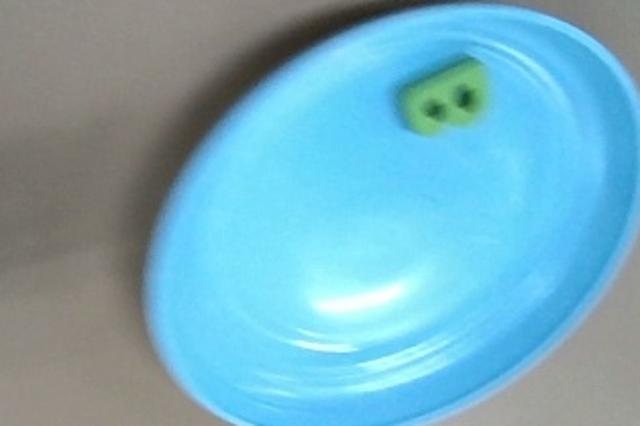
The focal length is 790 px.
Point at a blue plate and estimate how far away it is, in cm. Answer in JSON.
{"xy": [357, 274], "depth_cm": 31.8}
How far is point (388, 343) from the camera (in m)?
0.343
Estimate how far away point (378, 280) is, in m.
0.324
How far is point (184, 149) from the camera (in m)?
0.268
